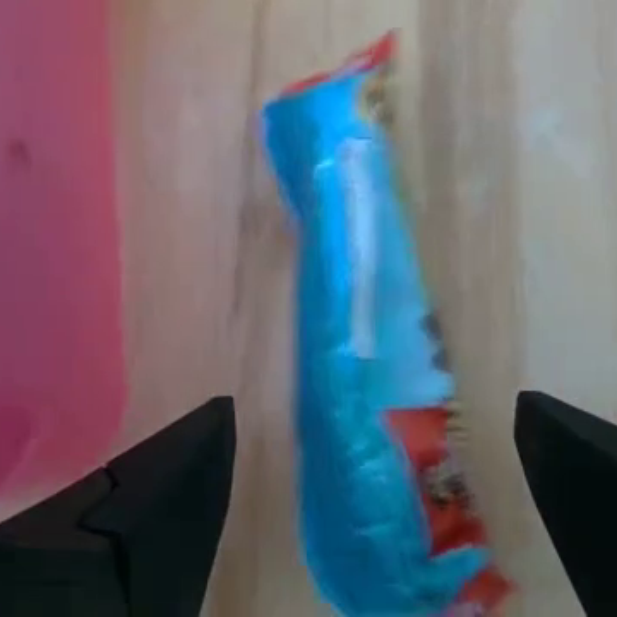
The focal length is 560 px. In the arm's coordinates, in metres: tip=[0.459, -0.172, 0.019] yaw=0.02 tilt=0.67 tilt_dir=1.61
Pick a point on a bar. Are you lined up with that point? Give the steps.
Bar: pixel (359, 343)
Spot straight below the gripper: (372, 411)
Error right in the image ≈ -0.003 m
Error up in the image ≈ 0.010 m
Image right, in the arm's axes = (cos(yaw), sin(yaw)) = (cos(0.02), sin(0.02)) = (1.000, 0.020)
Image up, in the arm's axes = (-sin(yaw), cos(yaw)) = (-0.020, 1.000)
Move = error right * image right + error up * image up = -0.003 * (1.000, 0.020) + 0.010 * (-0.020, 1.000) = (-0.003, 0.010) m
Target = tip + move = (0.459, -0.172) + (-0.003, 0.010) = (0.456, -0.162) m
Length of the move = sqrt((-0.003)^2 + 0.010^2) = 0.010 m
Lined up (within 0.02 m)? 0.010 < 0.02, so yes
